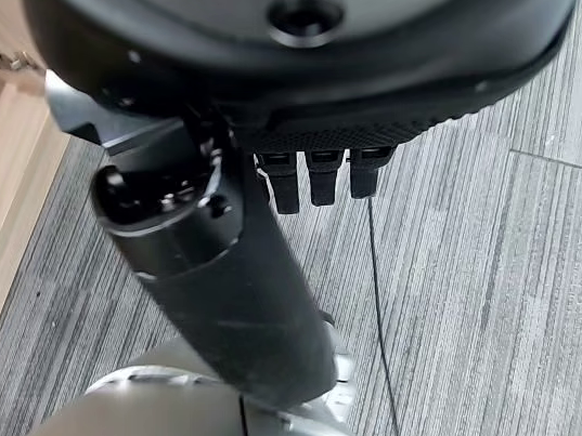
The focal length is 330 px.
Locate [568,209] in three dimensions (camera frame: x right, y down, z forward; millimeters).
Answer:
(391, -12, 467)

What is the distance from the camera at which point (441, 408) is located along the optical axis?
0.428m

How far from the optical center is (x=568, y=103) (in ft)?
1.634

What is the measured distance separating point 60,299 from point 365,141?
21.82 inches

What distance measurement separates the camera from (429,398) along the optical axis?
1.413ft

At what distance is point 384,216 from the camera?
47.8 centimetres

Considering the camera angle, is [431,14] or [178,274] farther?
[178,274]

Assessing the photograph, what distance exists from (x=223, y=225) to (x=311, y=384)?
2.98 inches

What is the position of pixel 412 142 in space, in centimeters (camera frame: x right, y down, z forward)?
(18.1, -11.3, 49.8)

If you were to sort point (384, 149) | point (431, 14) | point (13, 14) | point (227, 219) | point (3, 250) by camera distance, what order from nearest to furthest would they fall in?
point (431, 14), point (227, 219), point (384, 149), point (13, 14), point (3, 250)

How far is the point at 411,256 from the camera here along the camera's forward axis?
46.5 cm

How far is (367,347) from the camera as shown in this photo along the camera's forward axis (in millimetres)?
446

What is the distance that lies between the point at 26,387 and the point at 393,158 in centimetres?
63.0

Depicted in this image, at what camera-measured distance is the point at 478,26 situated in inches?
1.76

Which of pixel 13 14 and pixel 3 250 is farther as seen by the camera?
pixel 3 250

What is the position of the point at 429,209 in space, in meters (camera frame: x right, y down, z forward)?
(0.200, -0.012, 0.476)

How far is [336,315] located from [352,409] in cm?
12.7

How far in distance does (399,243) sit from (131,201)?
0.448 m

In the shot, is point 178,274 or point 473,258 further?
point 473,258

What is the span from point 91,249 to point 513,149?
2.098 feet

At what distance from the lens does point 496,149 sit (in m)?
0.488

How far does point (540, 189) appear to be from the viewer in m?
0.473

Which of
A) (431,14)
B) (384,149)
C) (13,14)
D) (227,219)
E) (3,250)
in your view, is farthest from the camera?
(3,250)
